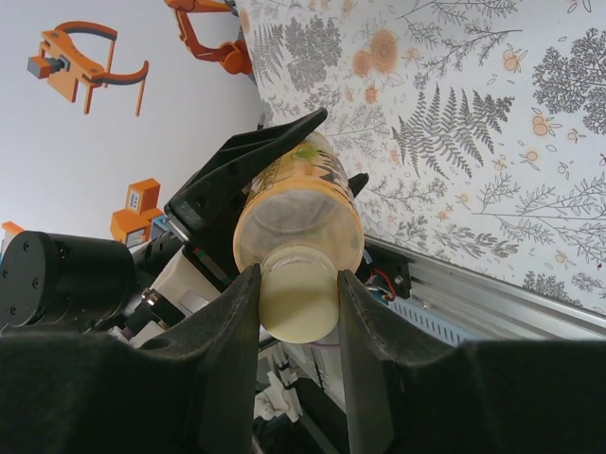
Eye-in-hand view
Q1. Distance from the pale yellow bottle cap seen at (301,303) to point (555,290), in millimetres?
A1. 323 mm

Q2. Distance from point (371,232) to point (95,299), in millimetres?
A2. 421 mm

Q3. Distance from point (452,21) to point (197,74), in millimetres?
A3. 541 mm

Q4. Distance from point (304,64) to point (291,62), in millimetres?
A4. 40 mm

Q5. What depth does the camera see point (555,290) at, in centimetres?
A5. 34.9 cm

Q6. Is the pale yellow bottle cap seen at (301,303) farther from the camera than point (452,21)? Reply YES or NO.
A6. NO

